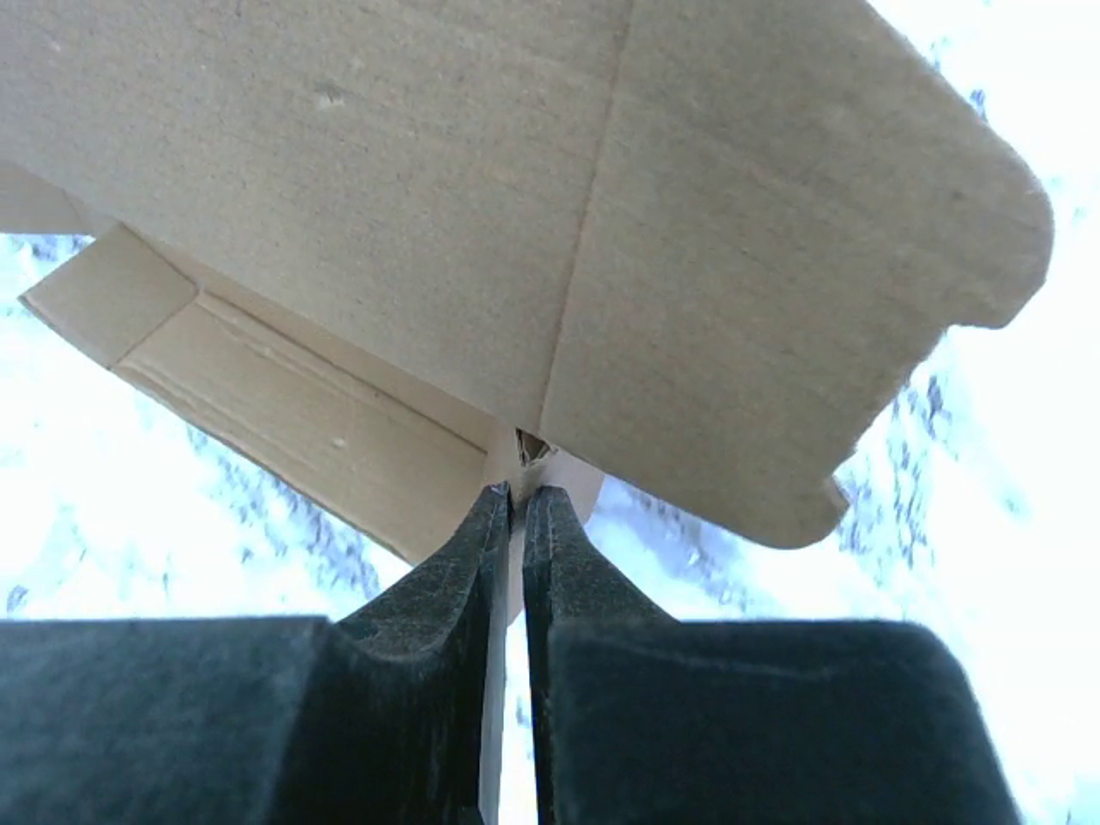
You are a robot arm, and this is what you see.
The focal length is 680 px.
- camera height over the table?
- 26.5 cm
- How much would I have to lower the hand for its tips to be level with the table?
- 11.6 cm
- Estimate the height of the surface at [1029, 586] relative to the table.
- 0.0 cm
